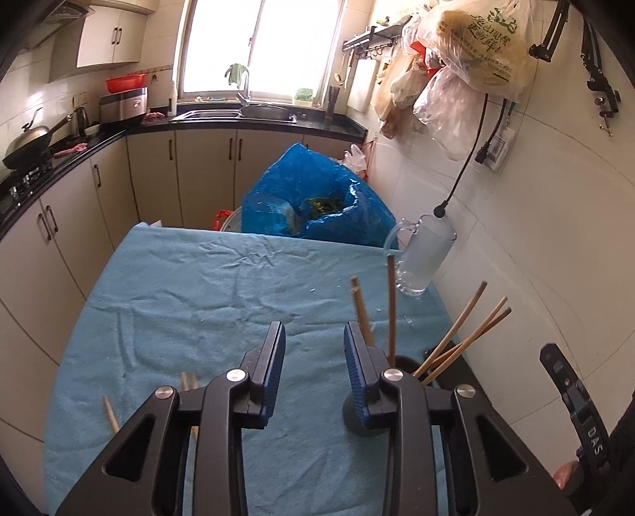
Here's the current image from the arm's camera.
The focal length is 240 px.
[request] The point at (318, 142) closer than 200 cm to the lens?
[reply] Yes
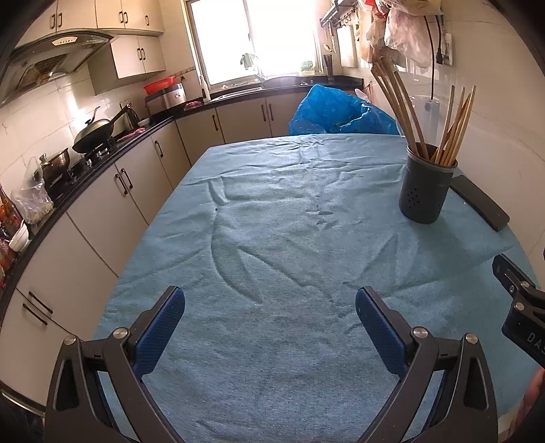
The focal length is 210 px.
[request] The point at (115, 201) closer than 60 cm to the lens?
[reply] No
